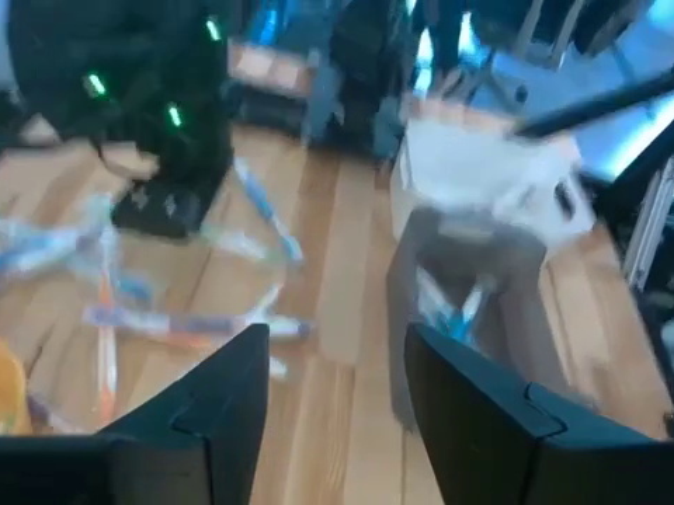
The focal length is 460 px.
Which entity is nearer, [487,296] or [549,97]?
[487,296]

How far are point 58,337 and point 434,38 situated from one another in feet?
7.202

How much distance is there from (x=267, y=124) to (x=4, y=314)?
0.365 meters

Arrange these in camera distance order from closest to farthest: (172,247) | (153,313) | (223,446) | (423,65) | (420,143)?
1. (223,446)
2. (153,313)
3. (172,247)
4. (420,143)
5. (423,65)

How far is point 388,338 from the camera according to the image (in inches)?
16.89

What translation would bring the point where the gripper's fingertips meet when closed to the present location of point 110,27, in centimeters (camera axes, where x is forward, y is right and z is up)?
(12.6, -12.4, 14.2)

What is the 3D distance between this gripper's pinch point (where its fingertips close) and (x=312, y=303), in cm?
32.6

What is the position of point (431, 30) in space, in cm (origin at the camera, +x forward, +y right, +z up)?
(212.7, 43.2, 102.3)

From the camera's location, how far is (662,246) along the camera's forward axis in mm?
652

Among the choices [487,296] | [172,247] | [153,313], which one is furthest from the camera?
[487,296]

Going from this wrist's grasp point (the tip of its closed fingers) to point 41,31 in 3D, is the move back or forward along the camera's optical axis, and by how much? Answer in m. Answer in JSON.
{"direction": "forward", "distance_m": 0.109}

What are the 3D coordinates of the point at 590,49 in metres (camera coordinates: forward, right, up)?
(2.015, 1.077, 0.865)

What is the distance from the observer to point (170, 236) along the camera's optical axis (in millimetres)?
321

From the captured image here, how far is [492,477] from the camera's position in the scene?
7.0cm

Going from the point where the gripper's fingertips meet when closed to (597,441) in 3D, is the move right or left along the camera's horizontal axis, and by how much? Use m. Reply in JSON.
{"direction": "right", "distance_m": 0.031}

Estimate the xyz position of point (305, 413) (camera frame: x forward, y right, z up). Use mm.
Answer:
(366, -26, -130)

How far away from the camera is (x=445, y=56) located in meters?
2.163

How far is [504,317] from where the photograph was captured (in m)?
0.475

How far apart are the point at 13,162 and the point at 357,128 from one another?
0.386 m

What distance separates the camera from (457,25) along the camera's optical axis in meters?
2.073

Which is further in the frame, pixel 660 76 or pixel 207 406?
pixel 660 76

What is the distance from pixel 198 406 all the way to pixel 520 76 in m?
2.949

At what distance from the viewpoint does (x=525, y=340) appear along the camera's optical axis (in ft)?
1.448

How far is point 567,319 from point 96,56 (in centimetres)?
49.6

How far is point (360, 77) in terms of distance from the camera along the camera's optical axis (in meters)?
0.517

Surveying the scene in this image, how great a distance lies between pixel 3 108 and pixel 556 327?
632 mm

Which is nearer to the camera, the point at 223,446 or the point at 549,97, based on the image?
the point at 223,446
